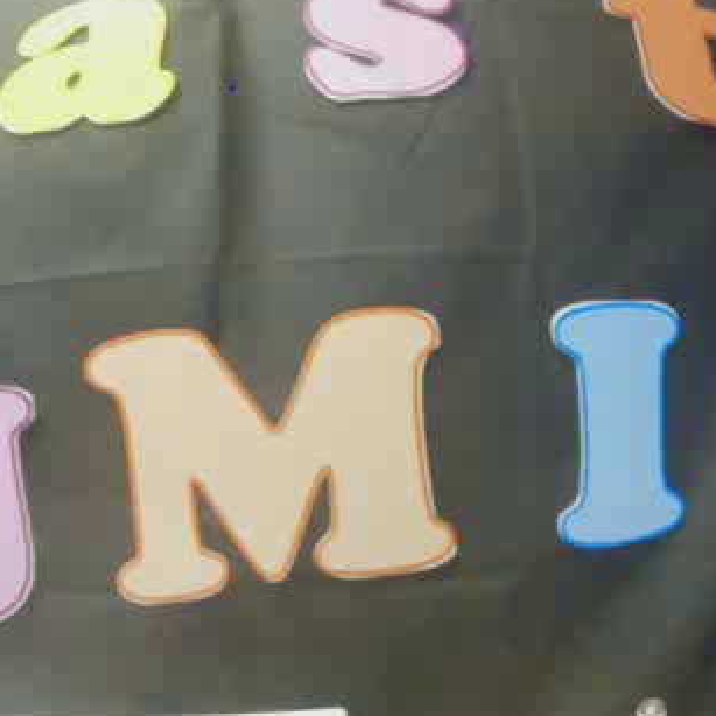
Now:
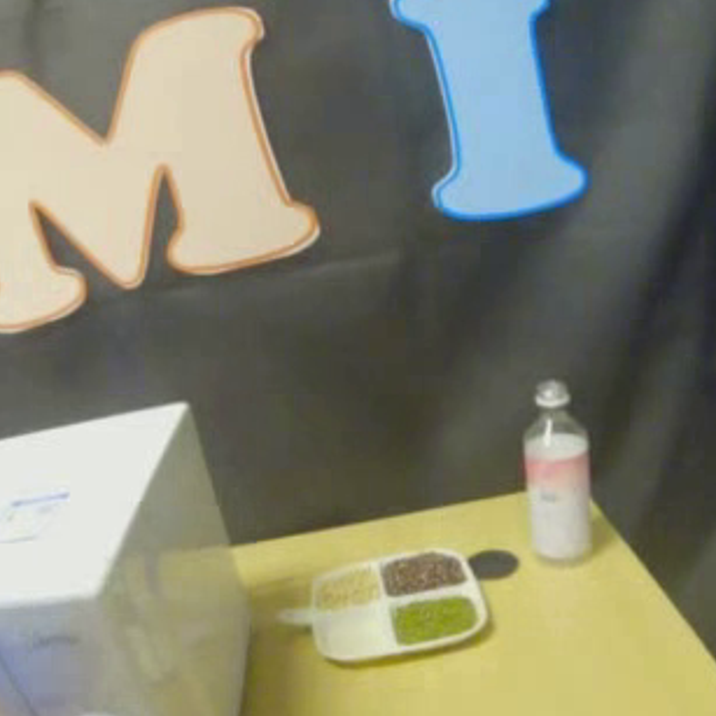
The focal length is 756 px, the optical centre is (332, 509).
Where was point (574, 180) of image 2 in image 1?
[674, 512]
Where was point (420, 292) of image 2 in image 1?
[532, 606]
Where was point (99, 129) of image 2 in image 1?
[271, 416]
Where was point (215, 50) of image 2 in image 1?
[393, 354]
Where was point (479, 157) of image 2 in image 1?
[601, 488]
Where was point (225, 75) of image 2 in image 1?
[398, 384]
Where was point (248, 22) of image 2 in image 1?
[426, 327]
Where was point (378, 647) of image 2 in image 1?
out of view
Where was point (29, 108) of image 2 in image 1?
[206, 377]
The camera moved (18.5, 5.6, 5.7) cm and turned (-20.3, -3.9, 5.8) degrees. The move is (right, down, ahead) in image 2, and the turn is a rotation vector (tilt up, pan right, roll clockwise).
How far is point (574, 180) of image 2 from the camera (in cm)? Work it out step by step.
Same point in image 1: (674, 512)
Lens distortion: too large to triangulate
Depth: about 64.9 cm
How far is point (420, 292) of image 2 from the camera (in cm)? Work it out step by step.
Same point in image 1: (532, 606)
Lens distortion: too large to triangulate
Depth: about 71.6 cm
